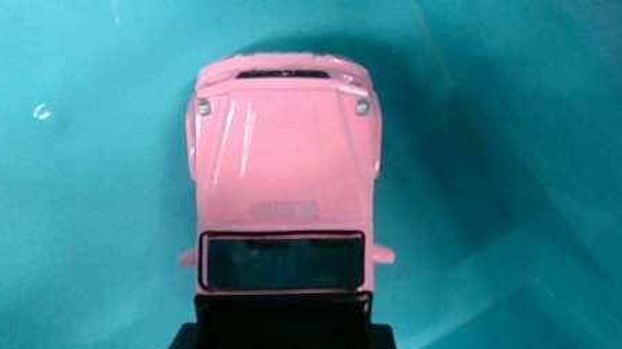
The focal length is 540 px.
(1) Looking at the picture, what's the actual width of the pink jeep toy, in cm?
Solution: Close to 5.0 cm.
